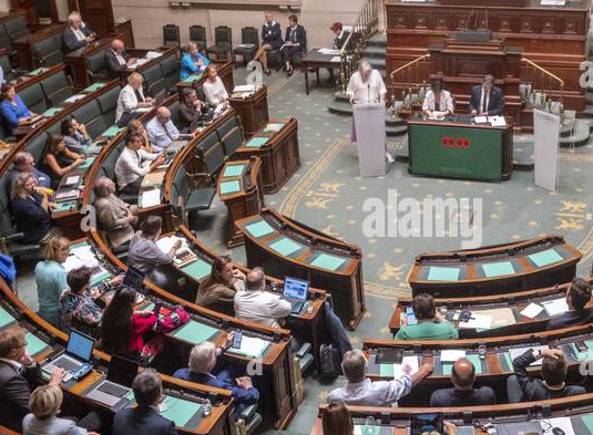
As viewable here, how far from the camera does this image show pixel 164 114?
42.6 ft

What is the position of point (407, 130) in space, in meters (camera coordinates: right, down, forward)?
(1.83, -1.42, 13.69)

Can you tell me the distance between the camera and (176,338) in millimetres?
7526

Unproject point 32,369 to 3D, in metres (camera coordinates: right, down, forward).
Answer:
(-2.02, 1.19, 6.87)

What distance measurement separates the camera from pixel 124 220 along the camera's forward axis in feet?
32.7

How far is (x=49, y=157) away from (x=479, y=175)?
601cm

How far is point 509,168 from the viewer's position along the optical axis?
12572 mm

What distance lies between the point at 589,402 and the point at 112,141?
8.26 metres

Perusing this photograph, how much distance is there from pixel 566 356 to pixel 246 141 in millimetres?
7748

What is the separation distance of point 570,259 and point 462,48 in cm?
672

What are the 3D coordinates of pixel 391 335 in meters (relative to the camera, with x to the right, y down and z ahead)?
(0.91, 1.12, 7.88)

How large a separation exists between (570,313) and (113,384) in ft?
13.0

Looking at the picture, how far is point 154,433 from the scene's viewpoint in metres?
5.80

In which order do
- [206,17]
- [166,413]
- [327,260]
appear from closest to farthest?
[166,413] < [327,260] < [206,17]

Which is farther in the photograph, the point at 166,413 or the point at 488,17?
the point at 488,17

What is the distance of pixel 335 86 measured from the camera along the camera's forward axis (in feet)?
56.8

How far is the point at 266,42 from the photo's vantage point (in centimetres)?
1880

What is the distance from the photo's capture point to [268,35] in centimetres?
1882

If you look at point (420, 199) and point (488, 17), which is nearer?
point (420, 199)

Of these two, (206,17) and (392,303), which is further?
(206,17)

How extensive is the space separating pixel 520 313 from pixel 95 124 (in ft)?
27.2

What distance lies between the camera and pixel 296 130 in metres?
13.4

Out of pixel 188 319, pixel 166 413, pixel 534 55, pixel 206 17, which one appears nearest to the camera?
pixel 166 413
